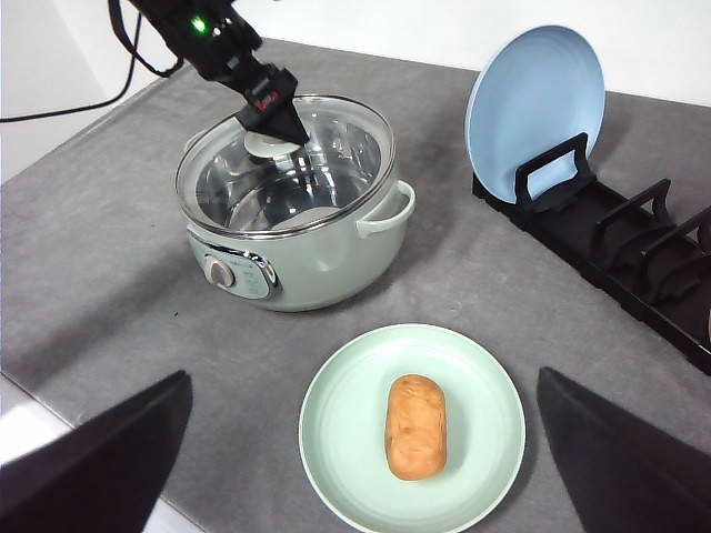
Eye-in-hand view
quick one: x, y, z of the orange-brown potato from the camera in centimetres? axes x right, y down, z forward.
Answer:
(4.2, 13.0, 41.5)
